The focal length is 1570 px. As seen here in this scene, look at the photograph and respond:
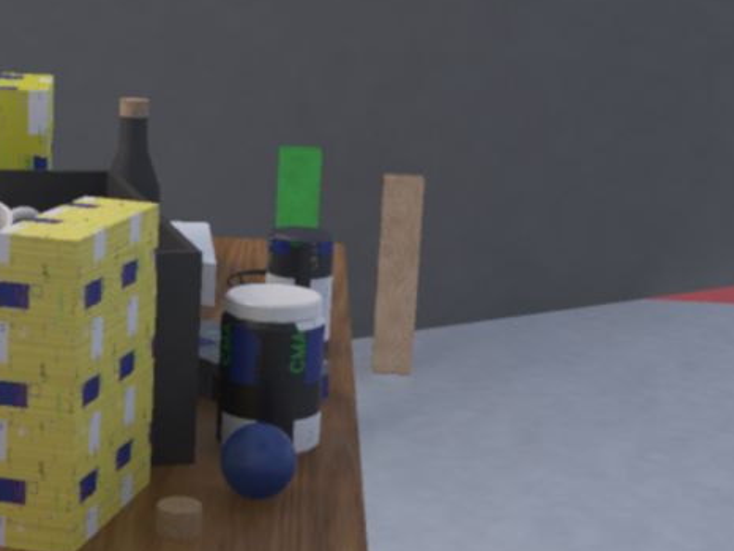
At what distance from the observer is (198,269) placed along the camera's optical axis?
1208mm

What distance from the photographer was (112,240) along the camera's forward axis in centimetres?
106.4

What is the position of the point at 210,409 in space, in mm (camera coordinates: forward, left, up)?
(1383, 137, -118)

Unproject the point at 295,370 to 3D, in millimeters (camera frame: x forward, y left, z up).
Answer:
(1248, 56, -75)

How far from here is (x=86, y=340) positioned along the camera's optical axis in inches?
40.73

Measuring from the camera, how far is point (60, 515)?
1044 mm

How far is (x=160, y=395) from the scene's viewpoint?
1220mm

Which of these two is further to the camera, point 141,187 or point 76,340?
point 141,187

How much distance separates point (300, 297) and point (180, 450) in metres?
0.154

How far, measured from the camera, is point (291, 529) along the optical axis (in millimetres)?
1119

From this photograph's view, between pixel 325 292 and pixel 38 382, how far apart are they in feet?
1.856

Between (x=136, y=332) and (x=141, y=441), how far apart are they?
0.089 metres

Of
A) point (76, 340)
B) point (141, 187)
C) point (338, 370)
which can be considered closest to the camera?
point (76, 340)

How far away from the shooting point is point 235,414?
1.257 metres

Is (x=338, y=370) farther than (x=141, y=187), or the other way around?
(x=141, y=187)

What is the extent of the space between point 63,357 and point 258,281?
87.2 cm

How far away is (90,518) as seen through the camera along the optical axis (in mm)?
1078

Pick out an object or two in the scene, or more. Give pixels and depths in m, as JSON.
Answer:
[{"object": "box", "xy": [71, 371], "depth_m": 1.022}, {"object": "ball", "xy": [258, 461], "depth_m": 1.144}, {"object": "jar", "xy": [272, 362], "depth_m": 1.240}, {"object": "cylinder", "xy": [179, 518], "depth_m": 1.084}]
